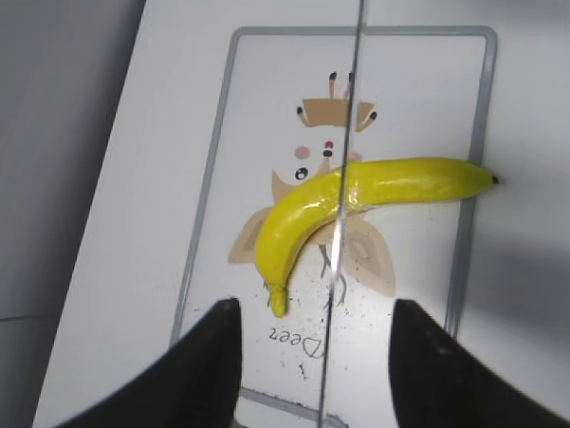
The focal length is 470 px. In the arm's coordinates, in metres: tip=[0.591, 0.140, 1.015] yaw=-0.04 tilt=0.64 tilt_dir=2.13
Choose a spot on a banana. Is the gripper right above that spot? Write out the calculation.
Banana: at (408, 179)
Where the gripper would land: (435, 303)
Gap right in the image: about -0.010 m
Gap up in the image: about 0.084 m
Image right, in the arm's axes = (cos(yaw), sin(yaw)) = (cos(-0.04), sin(-0.04)) = (0.999, -0.040)
Image up, in the arm's axes = (-sin(yaw), cos(yaw)) = (0.040, 0.999)
Move = gap right * image right + gap up * image up = -0.010 * (0.999, -0.040) + 0.084 * (0.040, 0.999) = (-0.007, 0.084) m
Target = tip + move = (0.591, 0.140) + (-0.007, 0.084) = (0.584, 0.224) m
Length of the move = sqrt((-0.007)^2 + 0.084^2) = 0.084 m
Lined up (within 0.02 m)? 0.084 >= 0.02, so no
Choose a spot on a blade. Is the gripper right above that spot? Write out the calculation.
Blade: at (353, 110)
Where the gripper would land: (435, 303)
Gap right in the image: about -0.059 m
Gap up in the image: about 0.152 m
Image right, in the arm's axes = (cos(yaw), sin(yaw)) = (cos(-0.04), sin(-0.04)) = (0.999, -0.040)
Image up, in the arm's axes = (-sin(yaw), cos(yaw)) = (0.040, 0.999)
Move = gap right * image right + gap up * image up = -0.059 * (0.999, -0.040) + 0.152 * (0.040, 0.999) = (-0.053, 0.154) m
Target = tip + move = (0.591, 0.140) + (-0.053, 0.154) = (0.538, 0.294) m
Length of the move = sqrt((-0.053)^2 + 0.154^2) = 0.163 m
Lined up (within 0.02 m)? 0.163 >= 0.02, so no
